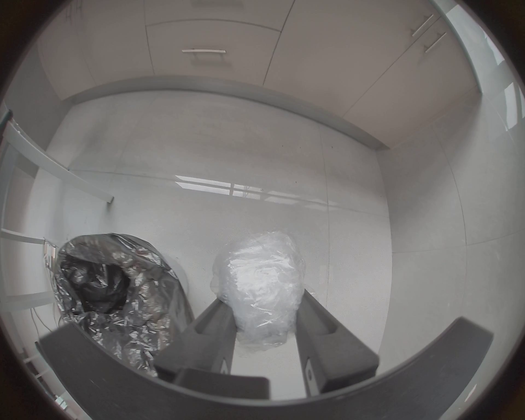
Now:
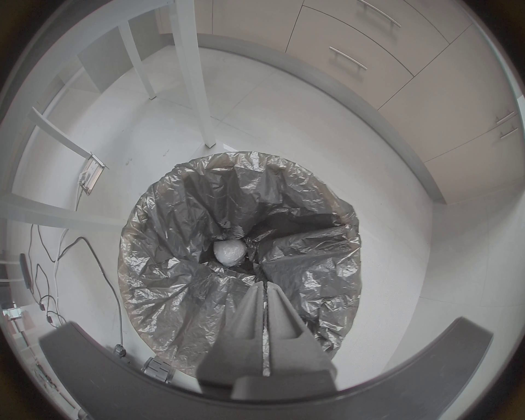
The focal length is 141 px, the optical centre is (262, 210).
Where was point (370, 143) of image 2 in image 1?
[272, 123]
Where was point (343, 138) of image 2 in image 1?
[234, 133]
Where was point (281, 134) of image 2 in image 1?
[165, 161]
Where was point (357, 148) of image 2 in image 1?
[254, 136]
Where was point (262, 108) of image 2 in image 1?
[145, 142]
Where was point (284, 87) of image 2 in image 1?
[167, 108]
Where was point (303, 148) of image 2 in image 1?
[188, 165]
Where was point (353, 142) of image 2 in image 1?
[248, 131]
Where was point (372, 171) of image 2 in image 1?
[277, 152]
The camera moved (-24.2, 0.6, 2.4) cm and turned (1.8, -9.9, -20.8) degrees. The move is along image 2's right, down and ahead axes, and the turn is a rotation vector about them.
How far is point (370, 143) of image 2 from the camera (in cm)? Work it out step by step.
Same point in image 1: (272, 123)
Lens distortion: too large to triangulate
Depth ~ 53.3 cm
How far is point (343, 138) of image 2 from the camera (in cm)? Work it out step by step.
Same point in image 1: (234, 133)
Lens distortion: too large to triangulate
Depth ~ 49.2 cm
